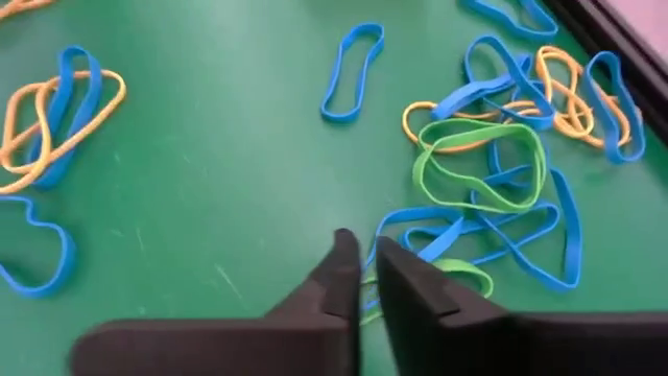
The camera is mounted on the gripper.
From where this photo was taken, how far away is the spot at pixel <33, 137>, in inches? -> ~6.9in.
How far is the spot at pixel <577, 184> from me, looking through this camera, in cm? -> ~18.4cm.
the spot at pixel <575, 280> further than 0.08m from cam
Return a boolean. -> True
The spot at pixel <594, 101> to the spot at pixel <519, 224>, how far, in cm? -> ~9.8cm.
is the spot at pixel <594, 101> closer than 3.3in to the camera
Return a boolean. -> False
